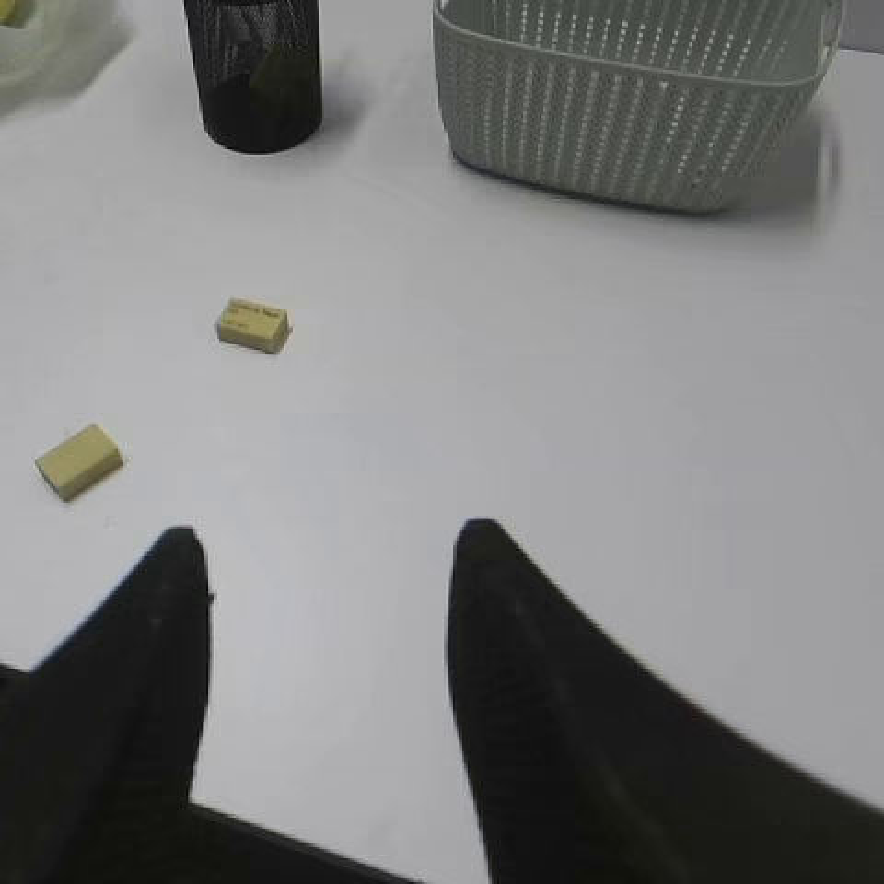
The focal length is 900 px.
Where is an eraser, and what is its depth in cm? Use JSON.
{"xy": [83, 459], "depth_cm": 39.5}
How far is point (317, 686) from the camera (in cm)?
34.2
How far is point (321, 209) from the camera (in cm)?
51.2
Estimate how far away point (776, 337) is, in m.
0.443
